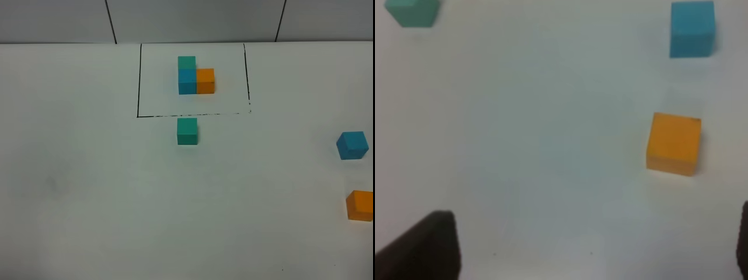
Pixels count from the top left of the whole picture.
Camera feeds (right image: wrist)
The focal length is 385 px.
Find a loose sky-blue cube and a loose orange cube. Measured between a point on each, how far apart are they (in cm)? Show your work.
Loose sky-blue cube: pixel (692, 27), depth ≈ 36.6 cm
Loose orange cube: pixel (673, 142), depth ≈ 32.2 cm
Gap in the image plane ≈ 11.0 cm
Depth gap = 36.6 − 32.2 = 4.4 cm
Distance = √(gap in the image plane² + depth gap²) = √(11.0² + 4.4²) = 11.8 cm
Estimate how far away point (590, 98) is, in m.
0.396
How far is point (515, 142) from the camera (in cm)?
38.8
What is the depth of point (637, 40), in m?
0.419
